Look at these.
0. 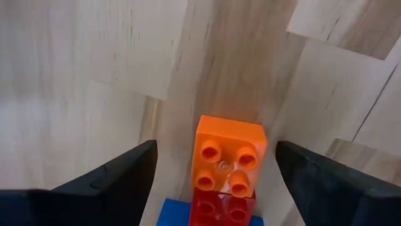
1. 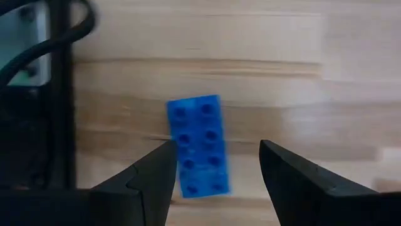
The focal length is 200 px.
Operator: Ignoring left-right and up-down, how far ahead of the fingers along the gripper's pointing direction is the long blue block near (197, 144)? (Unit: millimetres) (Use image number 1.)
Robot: 18mm
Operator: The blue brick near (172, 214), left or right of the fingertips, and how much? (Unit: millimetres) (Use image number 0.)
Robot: 28mm left
